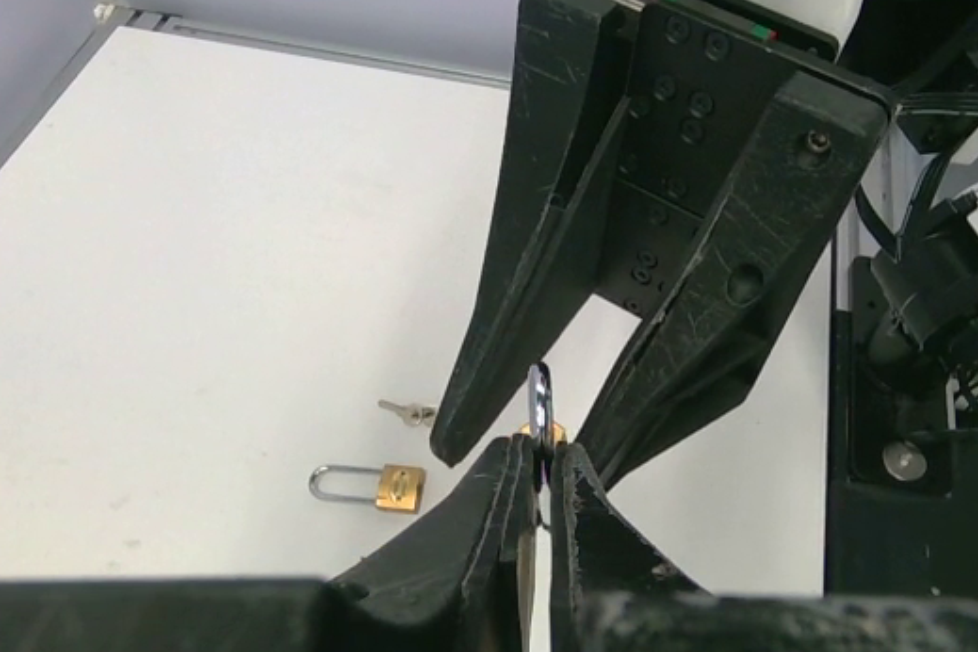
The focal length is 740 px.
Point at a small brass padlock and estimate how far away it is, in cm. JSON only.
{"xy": [398, 494], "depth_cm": 47.9}
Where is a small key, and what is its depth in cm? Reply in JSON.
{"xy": [411, 411], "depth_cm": 51.9}
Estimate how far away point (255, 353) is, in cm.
53.9
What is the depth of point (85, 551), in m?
0.46
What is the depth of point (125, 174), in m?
0.62
